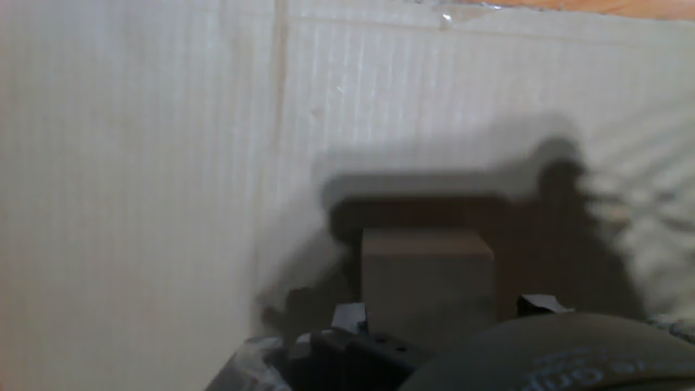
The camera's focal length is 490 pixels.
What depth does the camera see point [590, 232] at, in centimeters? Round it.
27 cm
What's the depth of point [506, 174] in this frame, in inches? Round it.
11 in
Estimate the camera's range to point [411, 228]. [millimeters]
271 mm
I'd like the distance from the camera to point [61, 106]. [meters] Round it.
0.26 m
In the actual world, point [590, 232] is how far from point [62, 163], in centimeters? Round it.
29 cm
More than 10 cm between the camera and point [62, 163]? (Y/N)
Y
